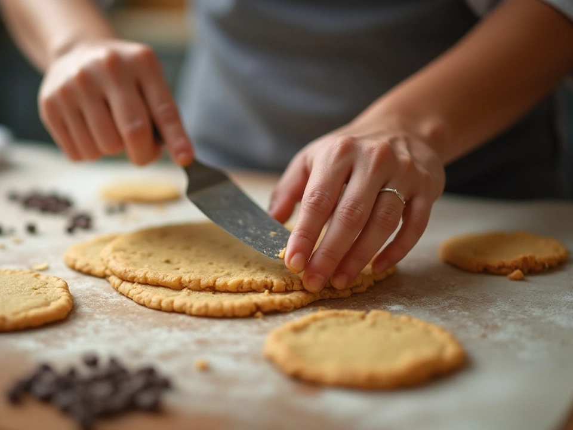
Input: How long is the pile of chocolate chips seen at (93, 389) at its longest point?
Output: About 7.9 centimeters, I think.
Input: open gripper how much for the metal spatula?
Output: Close to 2.9 centimeters.
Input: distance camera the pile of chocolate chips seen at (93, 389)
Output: 45.9 centimeters, roughly.
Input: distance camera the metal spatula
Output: 64.1 centimeters.
